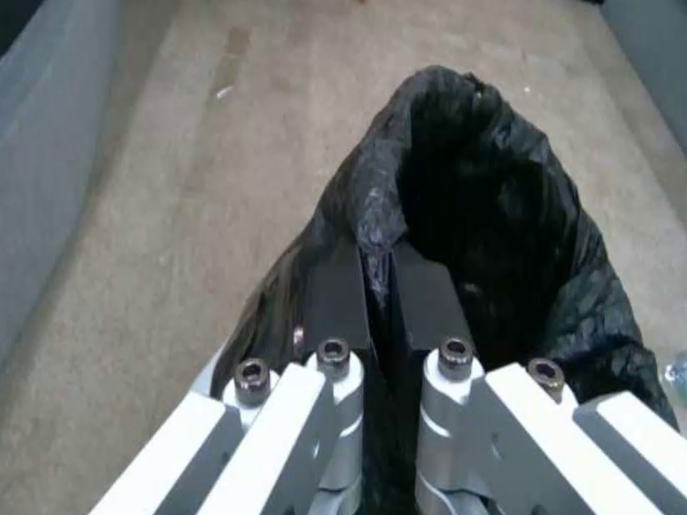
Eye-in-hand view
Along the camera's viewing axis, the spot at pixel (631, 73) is 1172 millimetres out.
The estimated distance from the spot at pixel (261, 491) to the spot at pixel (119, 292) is 558 millimetres.
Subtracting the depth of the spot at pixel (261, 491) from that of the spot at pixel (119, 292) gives 479 millimetres.
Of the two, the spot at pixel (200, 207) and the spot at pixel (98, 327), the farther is the spot at pixel (200, 207).
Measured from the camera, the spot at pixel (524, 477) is 69 millimetres away.
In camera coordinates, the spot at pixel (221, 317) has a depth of 550 millimetres.
